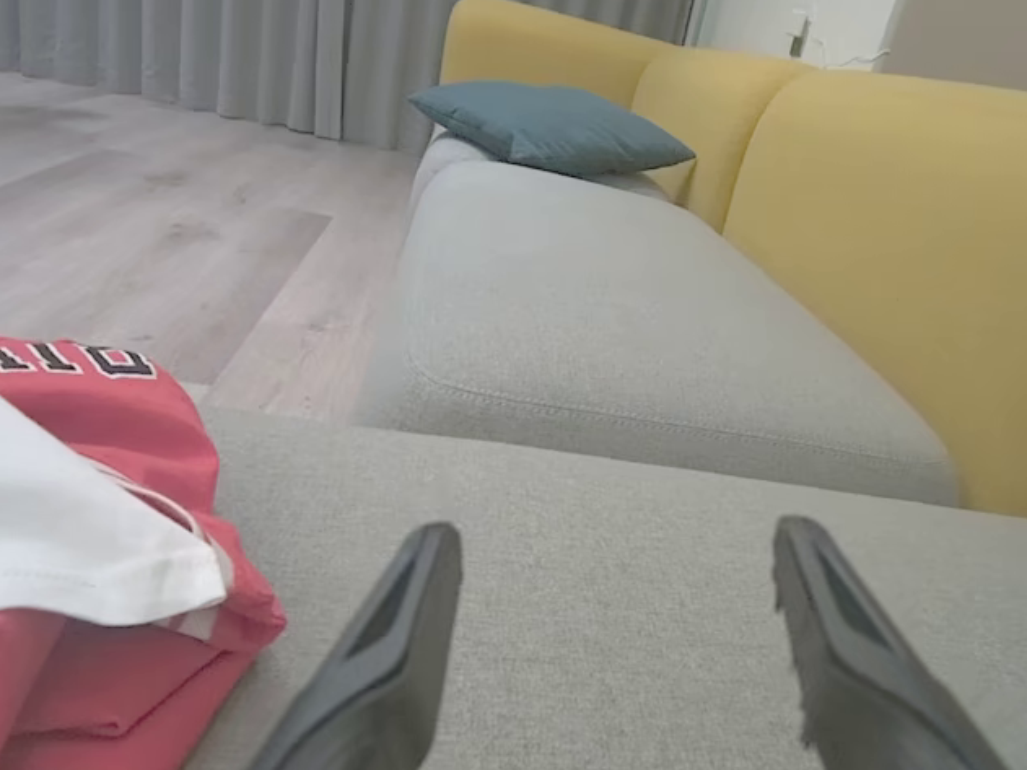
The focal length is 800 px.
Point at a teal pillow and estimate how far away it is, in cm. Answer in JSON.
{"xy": [549, 126], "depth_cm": 163.8}
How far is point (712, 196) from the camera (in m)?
1.74
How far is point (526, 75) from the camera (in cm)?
265.9
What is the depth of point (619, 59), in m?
2.65
